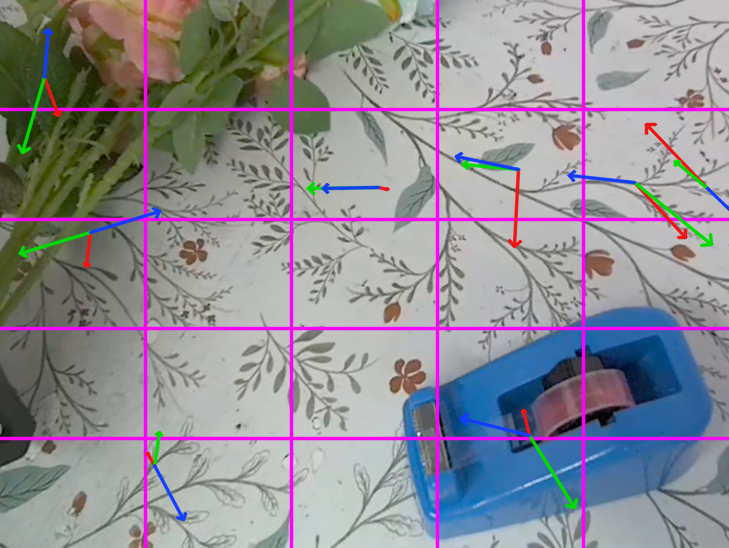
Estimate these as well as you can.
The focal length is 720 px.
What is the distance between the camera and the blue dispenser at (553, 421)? 10.2 inches.
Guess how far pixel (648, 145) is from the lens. 14.3 inches.
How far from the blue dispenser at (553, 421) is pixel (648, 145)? 6.9 inches.
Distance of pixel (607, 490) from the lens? 10.7 inches.
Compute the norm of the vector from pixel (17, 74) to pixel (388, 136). 7.0 inches.
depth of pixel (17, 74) 13.8 inches.
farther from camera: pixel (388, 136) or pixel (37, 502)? Pixel (388, 136).
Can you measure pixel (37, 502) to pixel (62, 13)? 8.1 inches.
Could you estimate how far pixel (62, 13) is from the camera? 13.9 inches.
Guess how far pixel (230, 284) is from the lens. 14.4 inches.
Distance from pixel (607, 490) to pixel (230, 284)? 7.9 inches.
